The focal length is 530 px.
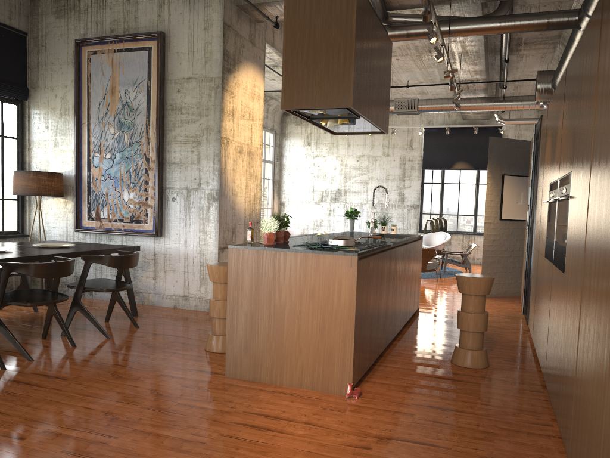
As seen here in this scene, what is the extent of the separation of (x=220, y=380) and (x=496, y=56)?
10.5 meters

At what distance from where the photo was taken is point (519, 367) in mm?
5705

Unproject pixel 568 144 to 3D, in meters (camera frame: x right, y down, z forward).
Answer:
(2.18, -0.84, 4.37)

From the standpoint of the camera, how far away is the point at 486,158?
1706 cm

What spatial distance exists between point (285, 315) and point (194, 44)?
501cm

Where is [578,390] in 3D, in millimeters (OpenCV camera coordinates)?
(1657, 878, 3203)

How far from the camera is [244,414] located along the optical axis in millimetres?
4143

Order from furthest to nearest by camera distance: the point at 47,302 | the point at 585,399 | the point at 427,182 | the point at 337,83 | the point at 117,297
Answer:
the point at 427,182 > the point at 117,297 > the point at 47,302 > the point at 337,83 > the point at 585,399

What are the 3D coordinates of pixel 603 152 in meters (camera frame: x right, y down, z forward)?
(1.63, -0.51, 2.88)

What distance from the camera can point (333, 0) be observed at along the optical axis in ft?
14.9

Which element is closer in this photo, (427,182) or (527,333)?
(527,333)

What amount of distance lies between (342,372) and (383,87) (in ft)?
10.0

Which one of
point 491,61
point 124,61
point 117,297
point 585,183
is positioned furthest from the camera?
point 491,61

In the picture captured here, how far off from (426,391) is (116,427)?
267cm

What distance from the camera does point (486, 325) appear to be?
5.64 m

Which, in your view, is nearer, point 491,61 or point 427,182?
point 491,61

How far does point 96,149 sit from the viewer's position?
854 centimetres

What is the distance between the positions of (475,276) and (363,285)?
155 centimetres

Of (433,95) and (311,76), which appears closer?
(311,76)

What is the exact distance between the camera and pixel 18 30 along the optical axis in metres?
8.74

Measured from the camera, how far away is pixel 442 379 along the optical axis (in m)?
5.19

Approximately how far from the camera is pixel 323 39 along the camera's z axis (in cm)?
459

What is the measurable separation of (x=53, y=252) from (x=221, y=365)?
258 cm
